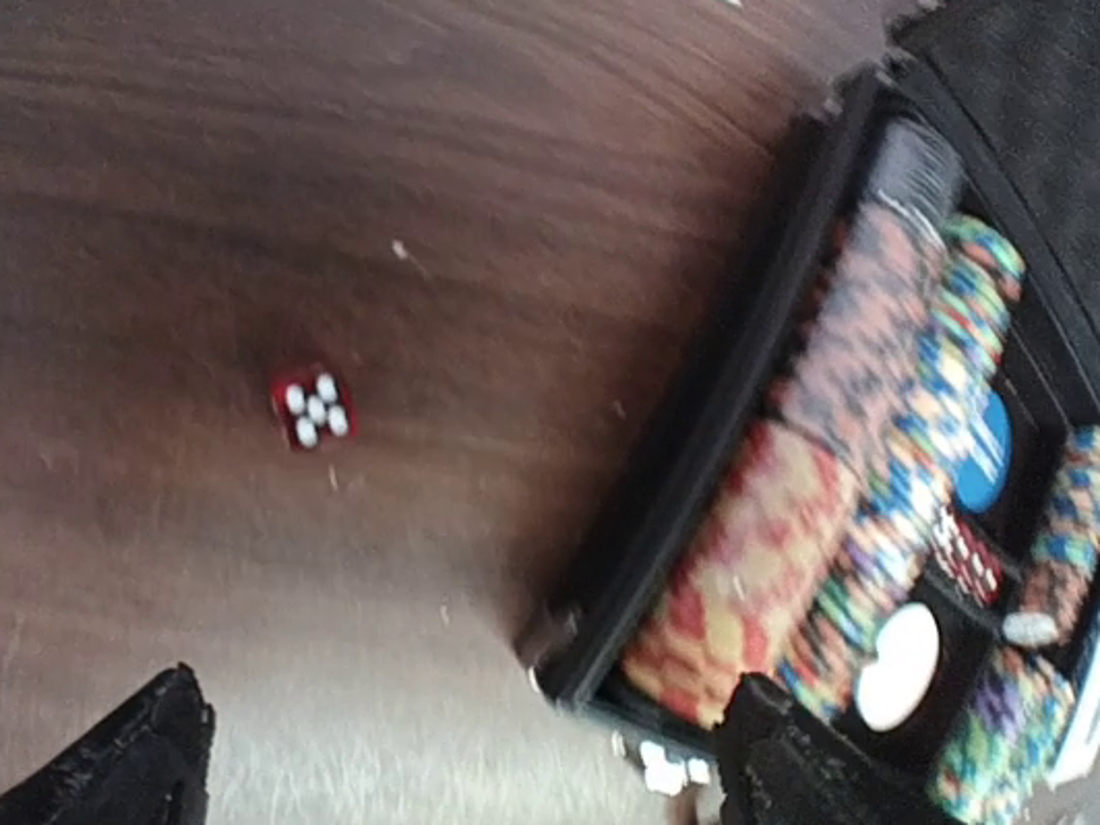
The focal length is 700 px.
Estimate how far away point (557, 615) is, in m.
0.17
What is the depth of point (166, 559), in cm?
14.7
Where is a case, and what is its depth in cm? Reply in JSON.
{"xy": [991, 58], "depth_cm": 16.1}
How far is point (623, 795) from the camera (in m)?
0.18
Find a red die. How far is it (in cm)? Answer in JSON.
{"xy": [311, 400], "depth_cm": 15.4}
